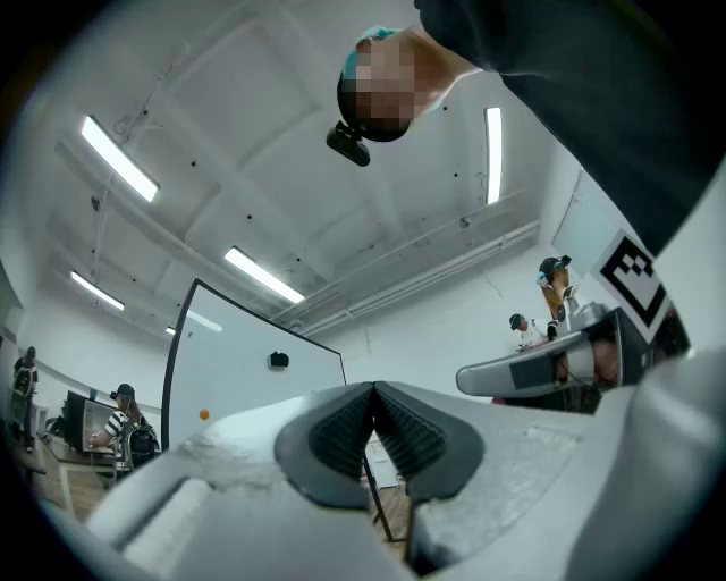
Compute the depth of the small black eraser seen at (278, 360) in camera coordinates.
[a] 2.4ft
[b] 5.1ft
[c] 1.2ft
[a] 2.4ft
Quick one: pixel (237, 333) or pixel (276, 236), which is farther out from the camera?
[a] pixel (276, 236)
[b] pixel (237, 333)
[a] pixel (276, 236)
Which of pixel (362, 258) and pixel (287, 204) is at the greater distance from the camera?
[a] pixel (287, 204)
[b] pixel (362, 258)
[b] pixel (362, 258)
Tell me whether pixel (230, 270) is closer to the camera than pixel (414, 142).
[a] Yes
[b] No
[b] No
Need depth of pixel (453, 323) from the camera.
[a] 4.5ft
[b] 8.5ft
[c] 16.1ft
[b] 8.5ft
